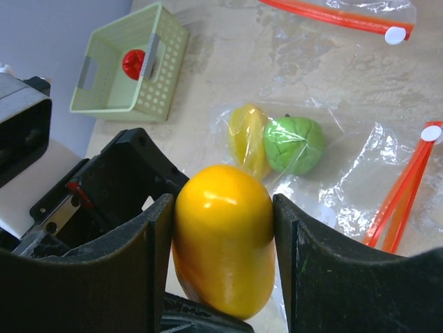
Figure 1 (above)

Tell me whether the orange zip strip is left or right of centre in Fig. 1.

right

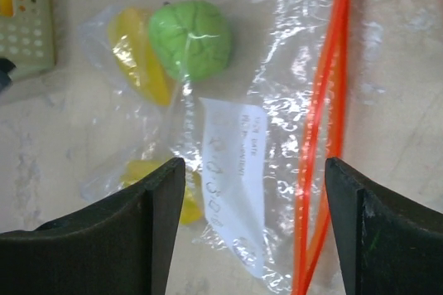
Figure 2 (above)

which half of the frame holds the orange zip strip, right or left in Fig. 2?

right

